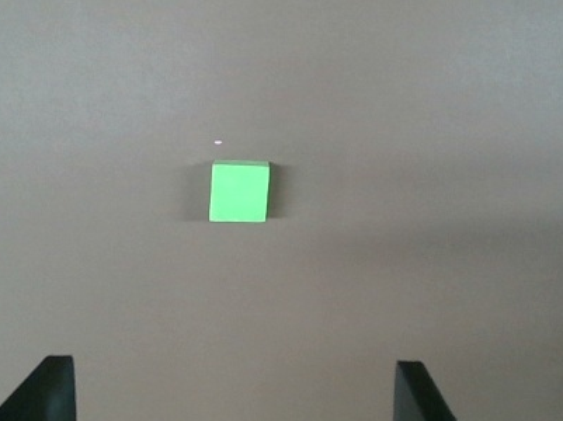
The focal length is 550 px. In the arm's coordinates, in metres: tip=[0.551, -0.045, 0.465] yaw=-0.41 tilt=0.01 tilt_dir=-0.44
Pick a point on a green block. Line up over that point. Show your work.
Green block: at (239, 198)
Spot straight below the gripper: (255, 208)
Gap right in the picture ≈ -0.016 m
Gap up in the picture ≈ 0.010 m
Picture right, in the arm's axes = (cos(yaw), sin(yaw)) = (cos(-0.41), sin(-0.41)) = (0.917, -0.399)
Picture up, in the arm's axes = (-sin(yaw), cos(yaw)) = (0.399, 0.917)
Move = gap right × picture right + gap up × picture up = -0.016 × (0.917, -0.399) + 0.010 × (0.399, 0.917) = (-0.011, 0.016) m
New position = tip + move = (0.551, -0.045) + (-0.011, 0.016) = (0.540, -0.029) m
Length of the move = √((-0.011)² + 0.016²) = 0.019 m
Lined up already (within 0.02 m)? 0.019 < 0.02, so yes
